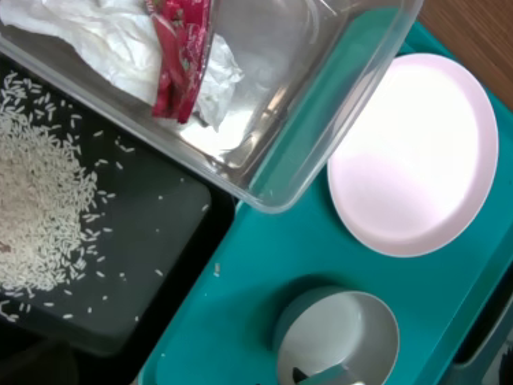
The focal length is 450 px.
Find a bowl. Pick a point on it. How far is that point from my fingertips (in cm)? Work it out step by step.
Where the fingertips would meet: at (286, 361), depth ≈ 9.5 cm
Bowl: at (415, 159), depth ≈ 42.6 cm
Ahead = object depth − fingertip depth = 42.6 − 9.5 = 33.1 cm
Right of the fingertips ≈ 12.0 cm
Down from the fingertips ≈ -7.7 cm
Total distance = √(ahead² + right² + down²) = √(33.1² + 12.0² + (-7.7)²) = 36.0 cm
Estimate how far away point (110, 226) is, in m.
0.347
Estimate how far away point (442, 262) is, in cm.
47.1
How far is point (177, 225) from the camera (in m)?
0.366
